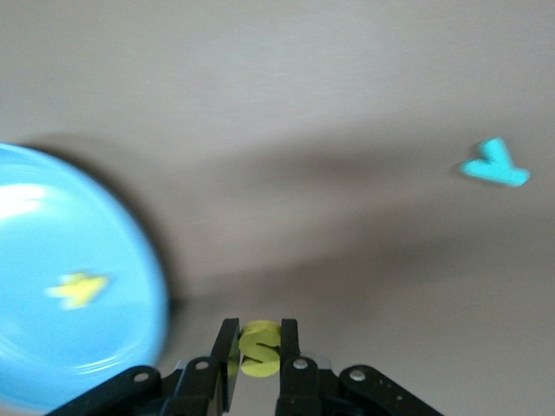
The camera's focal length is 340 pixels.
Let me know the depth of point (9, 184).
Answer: Roughly 8.6 in
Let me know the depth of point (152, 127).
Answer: Roughly 8.2 in
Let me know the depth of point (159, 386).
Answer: Roughly 4.3 in
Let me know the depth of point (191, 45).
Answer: Roughly 7.6 in
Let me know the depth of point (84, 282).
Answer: Roughly 9.2 in
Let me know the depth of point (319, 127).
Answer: Roughly 7.9 in
